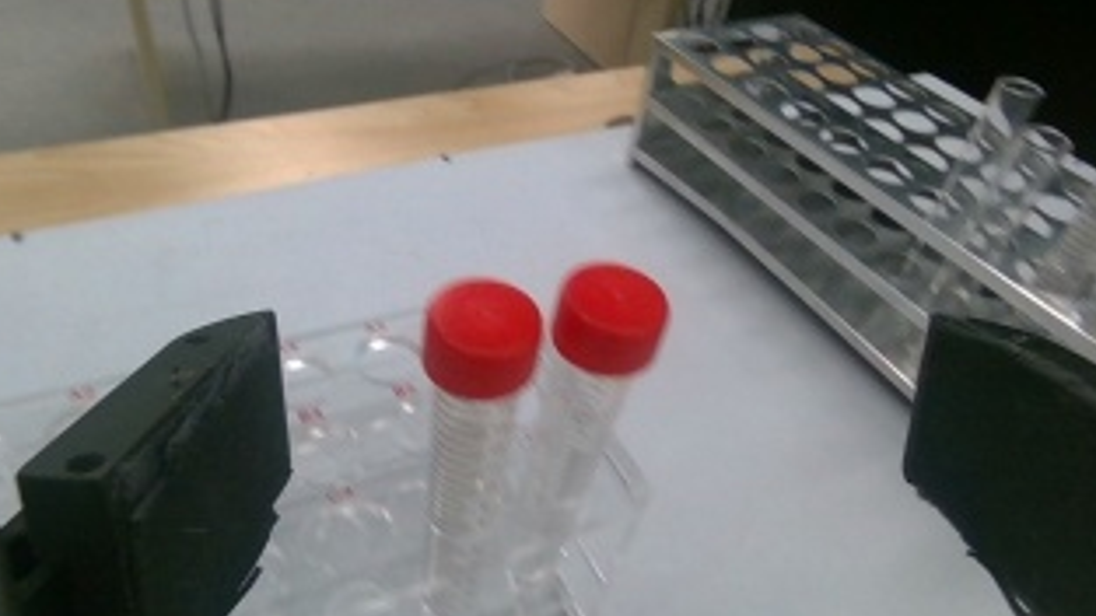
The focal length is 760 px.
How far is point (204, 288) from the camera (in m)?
0.31
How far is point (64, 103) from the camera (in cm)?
167.0
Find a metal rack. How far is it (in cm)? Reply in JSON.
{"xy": [803, 141], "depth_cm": 31.3}
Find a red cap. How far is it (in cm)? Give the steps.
Pixel: (484, 323)
Edge pixels: (483, 281), (483, 397)
Apparent size = 397 - 281 = 116 px
Physical size ≈ 2.1 cm
Distance = focal length × physical size / apparent size = 760 × 2.1 / 116 = 13.8 cm
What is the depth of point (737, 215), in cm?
36.2
